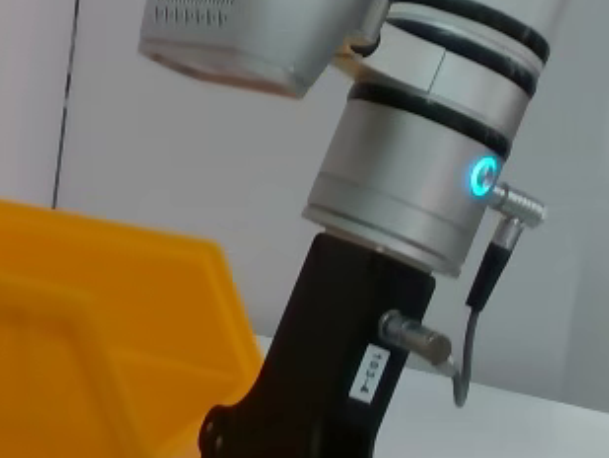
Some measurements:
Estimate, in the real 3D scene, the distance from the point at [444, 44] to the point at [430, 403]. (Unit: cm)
Around 41.6 cm.
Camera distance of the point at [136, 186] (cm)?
About 91.8 cm from the camera.
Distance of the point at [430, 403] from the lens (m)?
Roughly 0.767 m from the viewpoint.
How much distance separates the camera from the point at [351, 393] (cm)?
The depth is 38.2 cm.
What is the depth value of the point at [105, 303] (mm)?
Estimated at 574 mm.
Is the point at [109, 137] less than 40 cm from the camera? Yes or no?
no
